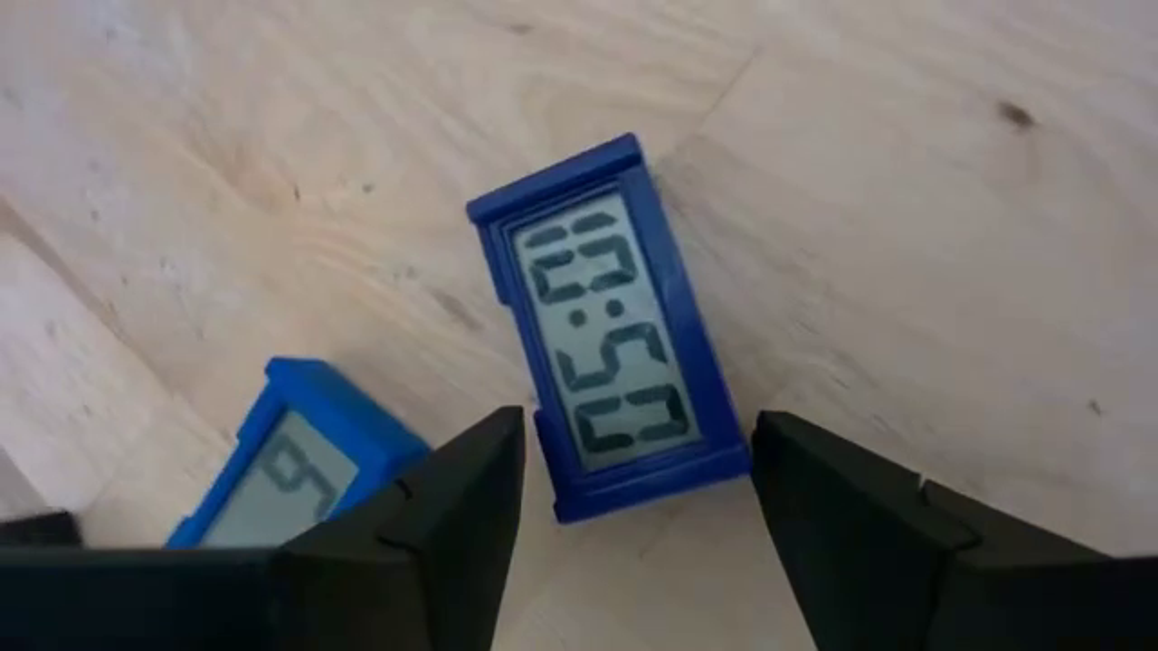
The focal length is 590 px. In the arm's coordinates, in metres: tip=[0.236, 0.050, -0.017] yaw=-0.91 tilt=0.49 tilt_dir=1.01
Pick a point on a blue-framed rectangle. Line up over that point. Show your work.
Blue-framed rectangle: pixel (605, 170)
Going straight down, the gripper lands at: (637, 428)
Offset right in the picture ≈ -0.004 m
Offset up in the picture ≈ 0.044 m
Picture right, in the arm's axes = (cos(yaw), sin(yaw)) = (cos(-0.91), sin(-0.91)) = (0.614, -0.790)
Picture up, in the arm's axes = (-sin(yaw), cos(yaw)) = (0.790, 0.614)
Move = offset right × picture right + offset up × picture up = -0.004 × (0.614, -0.790) + 0.044 × (0.790, 0.614) = (0.032, 0.030) m
Target = tip + move = (0.236, 0.050) + (0.032, 0.030) = (0.268, 0.080) m
Distance to move = √(0.032² + 0.030²) = 0.044 m
Already lined up (within 0.02 m)? 0.044 ≥ 0.02, so no
